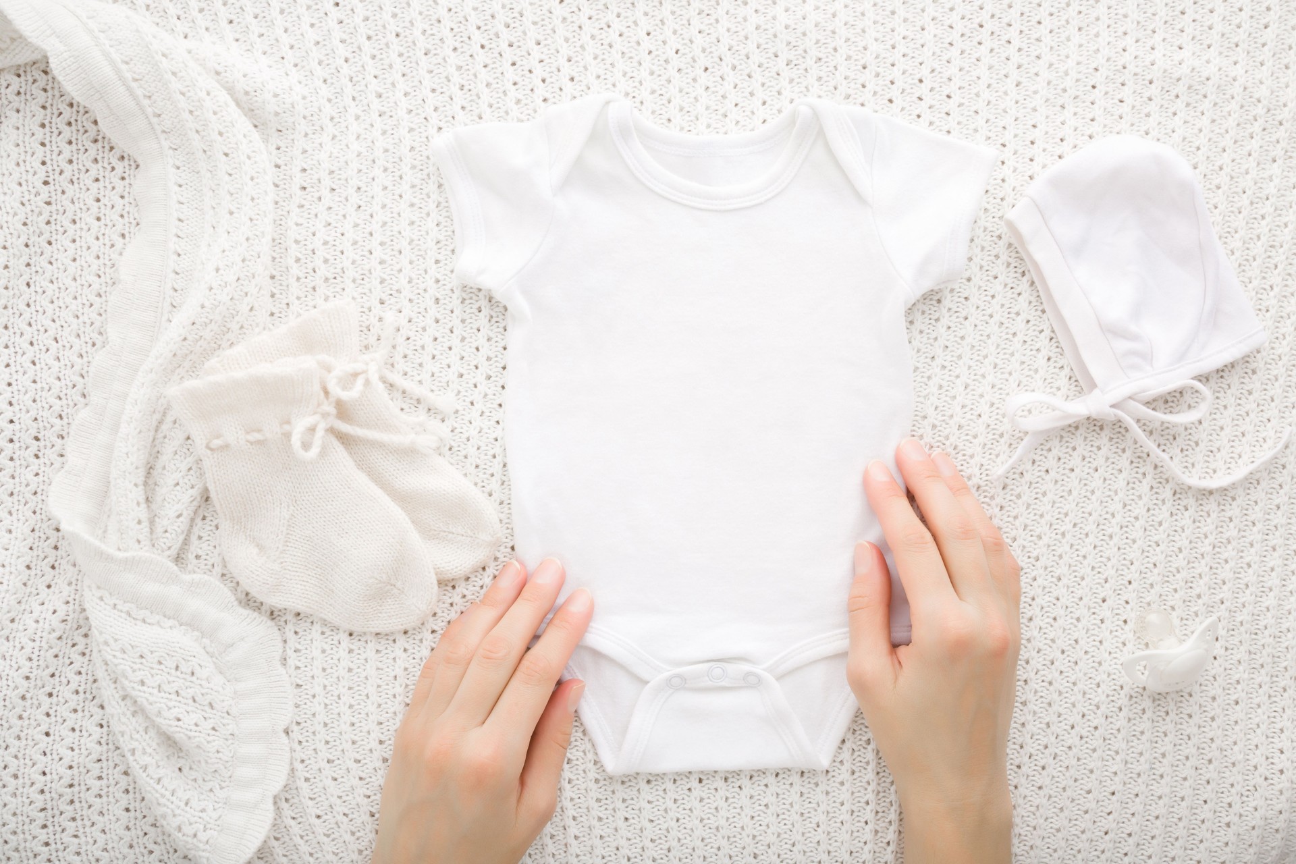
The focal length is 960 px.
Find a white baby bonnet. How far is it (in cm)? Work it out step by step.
Position in the image: (1129, 290)
Opposite edges: (1101, 140), (1176, 477)
Size in pixels = sqrt((1176 - 1101)^2 + (477 - 140)^2) = 345 px
Actual size: about 18.2 cm
Distance = focal length * actual size / size in pixels = 960 * 18.2 / 345 = 50.6 cm
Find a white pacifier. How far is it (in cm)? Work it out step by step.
Position in the image: (1170, 653)
Opposite edges: (1128, 678), (1218, 626)
Size in pixels = sqrt((1218 - 1128)^2 + (678 - 626)^2) = 104 px
Actual size: about 5.5 cm
Distance = focal length * actual size / size in pixels = 960 * 5.5 / 104 = 50.8 cm
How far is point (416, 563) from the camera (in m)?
0.49
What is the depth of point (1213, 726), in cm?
52.8
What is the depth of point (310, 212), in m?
0.52
